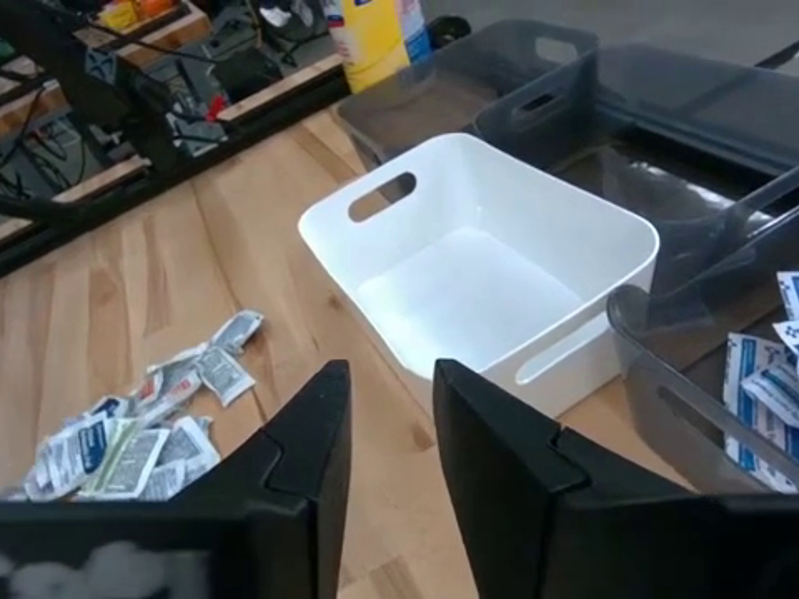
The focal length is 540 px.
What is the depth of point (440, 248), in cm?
42.1
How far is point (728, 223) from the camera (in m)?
0.252
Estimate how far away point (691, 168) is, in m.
0.390
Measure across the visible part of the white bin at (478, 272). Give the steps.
Physical size: about 16.0 cm
Opposite edges: (387, 345), (595, 196)
Size in the image = sqrt((595 - 387)^2 + (345 - 196)^2) = 256 px
